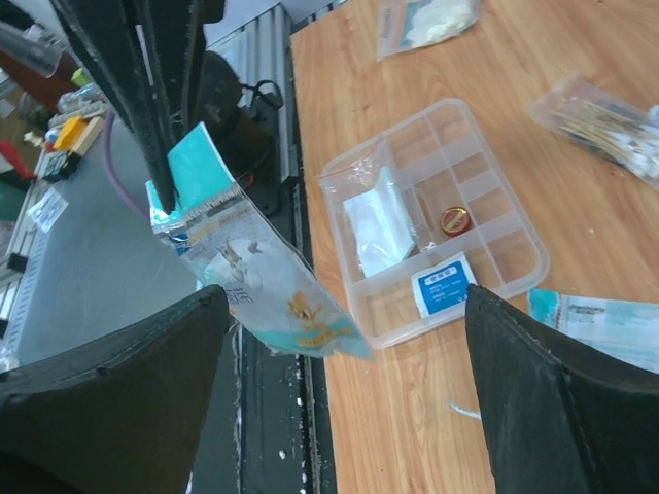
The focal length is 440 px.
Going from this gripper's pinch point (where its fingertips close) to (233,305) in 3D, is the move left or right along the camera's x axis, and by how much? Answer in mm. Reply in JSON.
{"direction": "left", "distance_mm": 40}

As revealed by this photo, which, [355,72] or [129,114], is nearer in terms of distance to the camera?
[129,114]

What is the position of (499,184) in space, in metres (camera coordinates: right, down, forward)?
(0.145, -0.053, 0.366)

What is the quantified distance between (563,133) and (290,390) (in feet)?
1.047

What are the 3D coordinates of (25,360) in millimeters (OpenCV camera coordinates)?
(-415, 156, 630)

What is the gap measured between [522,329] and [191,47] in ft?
0.414

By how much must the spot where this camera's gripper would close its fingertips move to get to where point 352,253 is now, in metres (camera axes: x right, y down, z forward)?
(0.018, -0.011, 0.261)

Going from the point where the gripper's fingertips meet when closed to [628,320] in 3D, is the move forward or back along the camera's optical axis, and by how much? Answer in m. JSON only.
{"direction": "forward", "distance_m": 0.126}

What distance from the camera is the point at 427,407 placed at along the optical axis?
1.060ft

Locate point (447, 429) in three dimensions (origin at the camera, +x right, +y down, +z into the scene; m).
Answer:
(0.084, 0.130, 0.309)

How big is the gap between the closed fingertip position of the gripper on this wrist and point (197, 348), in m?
0.049

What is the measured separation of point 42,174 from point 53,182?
0.038 meters

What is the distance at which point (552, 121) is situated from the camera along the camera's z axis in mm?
363

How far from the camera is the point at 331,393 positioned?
0.369 metres

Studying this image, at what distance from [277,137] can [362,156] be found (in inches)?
5.88

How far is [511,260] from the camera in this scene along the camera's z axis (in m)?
0.336

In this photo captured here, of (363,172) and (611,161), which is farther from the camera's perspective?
(363,172)

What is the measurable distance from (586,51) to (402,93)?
0.594ft

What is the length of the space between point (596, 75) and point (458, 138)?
12.7 centimetres

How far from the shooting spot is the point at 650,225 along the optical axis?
295mm

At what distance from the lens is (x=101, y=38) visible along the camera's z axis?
13.0 centimetres

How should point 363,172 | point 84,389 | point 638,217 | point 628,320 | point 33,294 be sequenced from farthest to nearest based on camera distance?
point 33,294, point 363,172, point 638,217, point 628,320, point 84,389

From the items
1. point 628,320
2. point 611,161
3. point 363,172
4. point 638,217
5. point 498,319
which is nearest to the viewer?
point 498,319

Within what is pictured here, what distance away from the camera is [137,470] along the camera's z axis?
3.74 inches

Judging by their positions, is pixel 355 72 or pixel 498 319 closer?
pixel 498 319

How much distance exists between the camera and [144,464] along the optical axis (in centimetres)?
9.7

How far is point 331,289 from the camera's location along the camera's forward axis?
0.416 m
